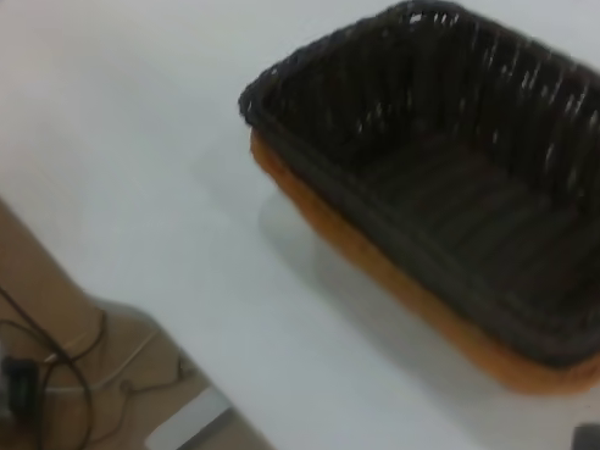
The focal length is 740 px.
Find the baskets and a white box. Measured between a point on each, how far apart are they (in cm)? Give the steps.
Baskets: at (507, 235), depth ≈ 55.4 cm
White box: at (185, 425), depth ≈ 135.9 cm
Difference in the image plane ≈ 49.7 cm
Depth difference = 135.9 - 55.4 = 80.5 cm
Straight-line distance = √(difference in the image plane² + depth difference²) = √(49.7² + 80.5²) = 94.6 cm
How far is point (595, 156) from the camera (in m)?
0.52
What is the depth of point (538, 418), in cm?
49.0
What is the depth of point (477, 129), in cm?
59.6
